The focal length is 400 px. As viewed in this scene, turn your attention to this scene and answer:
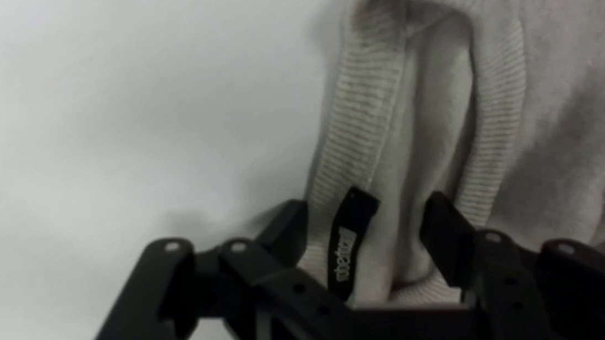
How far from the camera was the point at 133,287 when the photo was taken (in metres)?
0.096

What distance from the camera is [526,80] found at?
14.5cm

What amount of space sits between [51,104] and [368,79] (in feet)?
0.315

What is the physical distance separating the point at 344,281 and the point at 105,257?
0.089 m

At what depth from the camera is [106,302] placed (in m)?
0.154

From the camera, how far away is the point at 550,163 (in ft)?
0.529

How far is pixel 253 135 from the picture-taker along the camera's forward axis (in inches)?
5.40

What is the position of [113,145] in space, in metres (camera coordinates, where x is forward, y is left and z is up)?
(0.127, 0.060, 0.008)

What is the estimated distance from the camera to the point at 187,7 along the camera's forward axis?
0.114 m

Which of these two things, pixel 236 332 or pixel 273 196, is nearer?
pixel 236 332

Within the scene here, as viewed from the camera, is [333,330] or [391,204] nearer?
[333,330]

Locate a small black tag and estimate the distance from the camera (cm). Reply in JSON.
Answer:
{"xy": [346, 245], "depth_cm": 15.0}

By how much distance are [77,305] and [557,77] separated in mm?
195

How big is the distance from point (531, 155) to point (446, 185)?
0.035 metres

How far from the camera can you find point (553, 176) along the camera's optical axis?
0.541ft

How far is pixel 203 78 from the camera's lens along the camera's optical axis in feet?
0.409

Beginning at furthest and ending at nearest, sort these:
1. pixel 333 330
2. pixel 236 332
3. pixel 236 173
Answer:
1. pixel 236 173
2. pixel 236 332
3. pixel 333 330

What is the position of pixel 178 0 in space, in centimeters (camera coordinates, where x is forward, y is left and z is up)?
(11.3, 3.5, 4.8)
